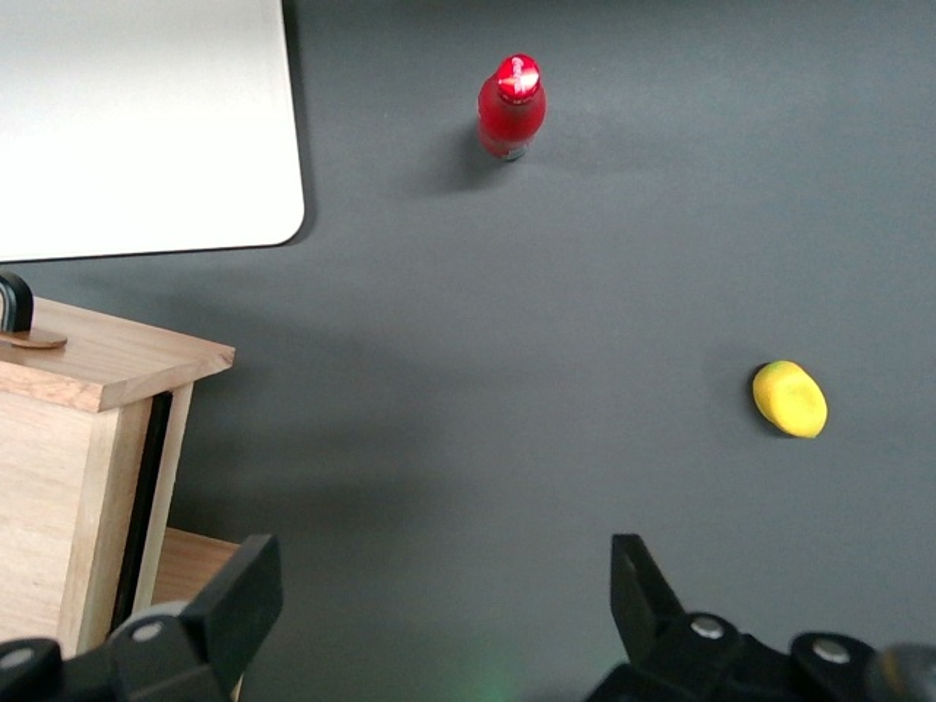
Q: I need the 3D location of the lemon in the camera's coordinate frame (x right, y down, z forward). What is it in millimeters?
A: [305, 43, 546]
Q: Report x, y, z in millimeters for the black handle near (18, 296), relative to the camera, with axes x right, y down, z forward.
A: [-248, -30, 303]
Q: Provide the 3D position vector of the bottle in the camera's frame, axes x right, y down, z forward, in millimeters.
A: [25, -167, 369]
